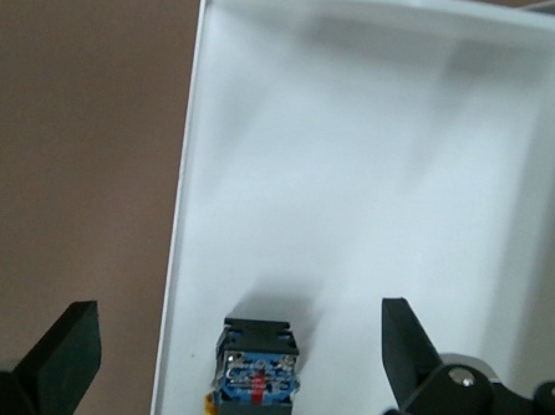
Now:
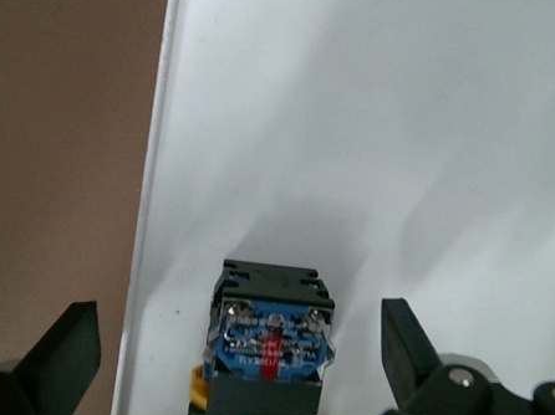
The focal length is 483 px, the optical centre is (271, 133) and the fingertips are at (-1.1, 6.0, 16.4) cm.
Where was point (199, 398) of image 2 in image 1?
out of view
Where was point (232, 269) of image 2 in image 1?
[230, 325]
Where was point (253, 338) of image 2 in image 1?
[246, 376]
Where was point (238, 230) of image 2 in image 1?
[233, 298]
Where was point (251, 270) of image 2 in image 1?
[243, 326]
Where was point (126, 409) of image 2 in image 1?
out of view
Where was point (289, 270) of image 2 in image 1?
[269, 324]
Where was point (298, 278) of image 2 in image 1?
[275, 332]
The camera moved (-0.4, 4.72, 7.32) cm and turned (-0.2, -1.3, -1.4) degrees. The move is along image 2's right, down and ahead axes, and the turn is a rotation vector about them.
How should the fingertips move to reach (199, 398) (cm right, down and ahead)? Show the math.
Same point in image 1: out of view, so can't triangulate
Estimated depth ≈ 14.6 cm
Right of the camera = (x − centre x) × depth ÷ focal length = (199 − 271) × 14.6 ÷ 483 = -2.2 cm
Down from the camera = (y − centre y) × depth ÷ focal length = (398 − 133) × 14.6 ÷ 483 = 8.0 cm
Offset = (right, down, depth) − fingertips = (-2.2, 8.0, 14.6) − (-1.1, 6.0, 16.4) = (-1.1, 2.0, -1.8) cm
Between the fingers? no
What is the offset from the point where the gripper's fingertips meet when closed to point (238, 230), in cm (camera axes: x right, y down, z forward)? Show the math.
Same point in image 1: (233, 298)
Lens distortion: small
With the camera's turn undone = (233, 298) rotated by (0.2, 1.3, 1.4) degrees = (240, 295)
Shift in y = 295 − 230 = 65 px
Pixels from centre = 295 − 133 = 162 px
Depth = (focal length × move down − pixels from centre × move ahead) ÷ shift = (483 × 4.72 − 162 × 7.32) ÷ 65 = (2279.76 − 1185.84) ÷ 65 = 1093.92 ÷ 65 = 16.8 cm
Right of the camera = (x − centre x) × depth ÷ focal length = (238 − 271) × 16.8 ÷ 483 = -1.1 cm
Down from the camera = (y − centre y) × depth ÷ focal length = (230 − 133) × 16.8 ÷ 483 = 3.4 cm
Offset = (right, down, depth) − fingertips = (-1.1, 3.4, 16.8) − (-1.1, 6.0, 16.4) = (0.0, -2.6, 0.4) cm
Between the fingers? no
